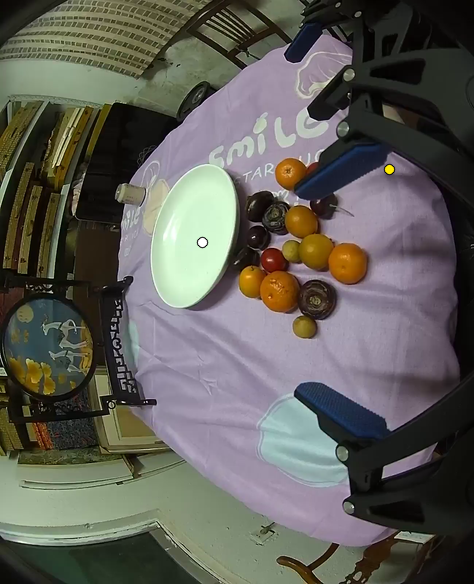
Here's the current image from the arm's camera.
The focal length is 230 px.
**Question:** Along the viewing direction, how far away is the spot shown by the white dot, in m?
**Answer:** about 0.374 metres

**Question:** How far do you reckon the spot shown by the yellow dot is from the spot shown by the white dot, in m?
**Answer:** about 0.303 metres

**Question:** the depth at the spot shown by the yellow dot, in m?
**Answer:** about 0.160 metres

